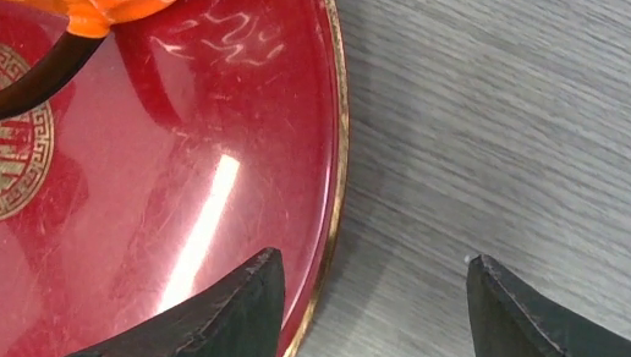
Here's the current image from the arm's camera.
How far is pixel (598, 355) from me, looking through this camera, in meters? 0.070 m.
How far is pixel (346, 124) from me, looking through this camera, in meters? 0.163 m.
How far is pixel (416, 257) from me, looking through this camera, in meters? 0.175 m.
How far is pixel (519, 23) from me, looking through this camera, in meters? 0.162 m.
